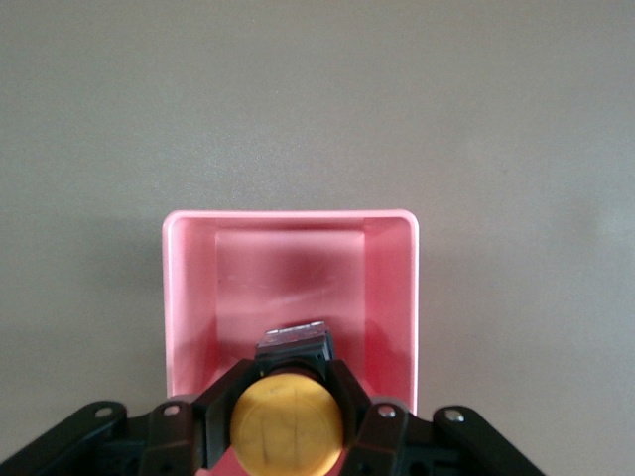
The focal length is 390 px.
I need to know: is the pink-red box at (189, 297) nearer the camera than the yellow button at (286, 424) is? (Y/N) N
Is the camera more than 30 centimeters away from the surface at (170, 365)? (Y/N) N
Which object, the surface at (251, 380) or the surface at (367, 311), has more distance to the camera? It's the surface at (367, 311).
Length of the straight line joining the surface at (278, 271) and the surface at (472, 120)? Estimated: 15.4 centimeters.
What's the camera's distance to the surface at (399, 361)? Roughly 18.8 centimeters.
What's the camera depth reading for the surface at (130, 301)? About 22.5 centimeters.
Please report the distance between the lens and the surface at (278, 271). Somewhere near 23.2 centimeters.
Tell me how far into the scene the surface at (472, 120) sits, measured from the camera. It's about 24.1 centimeters away.
